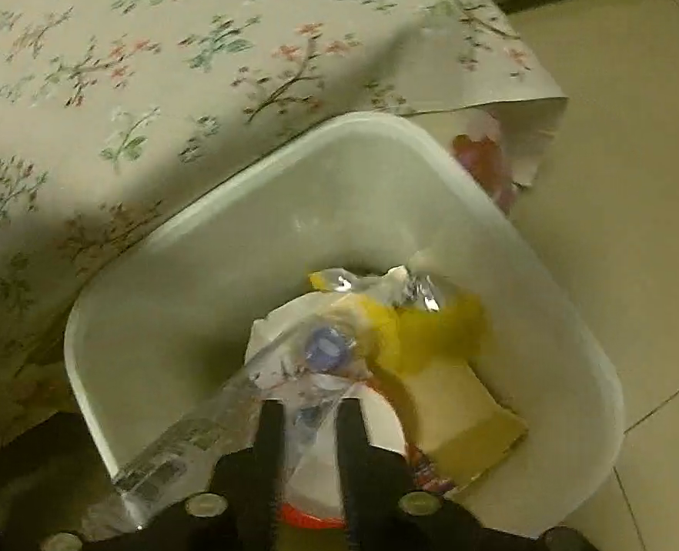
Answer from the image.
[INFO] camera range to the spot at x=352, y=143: 9.8 inches
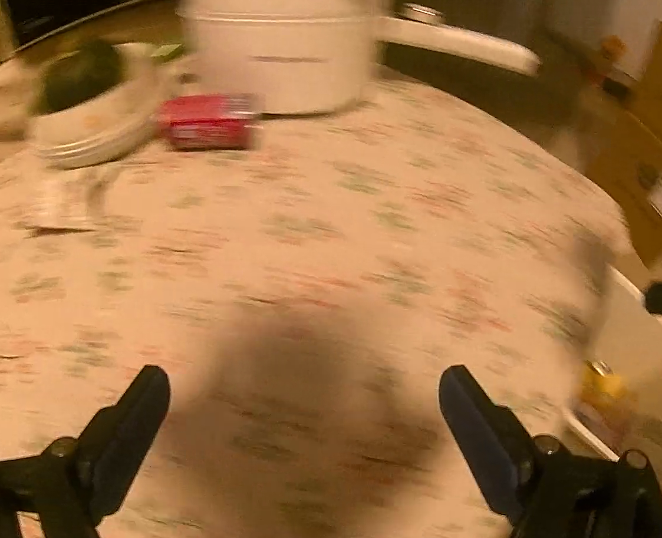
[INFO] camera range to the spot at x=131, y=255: 9.4 inches
